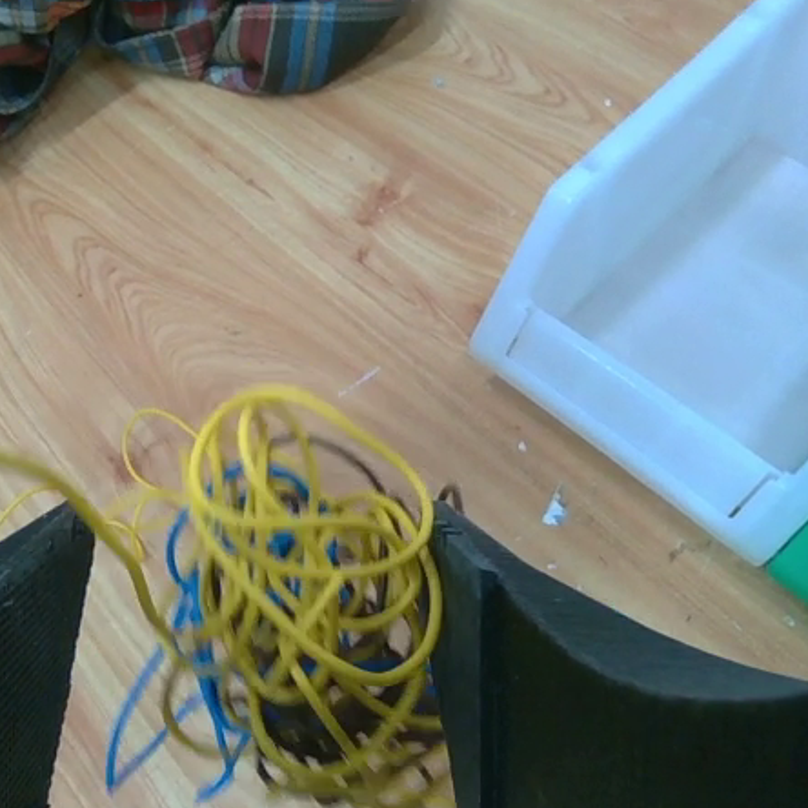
- approach-axis distance from fingertips to the open white plastic bin near (x=616, y=434): 0.08 metres
- sideways offset of the open white plastic bin near (x=616, y=434) from fingertips: right 0.12 metres
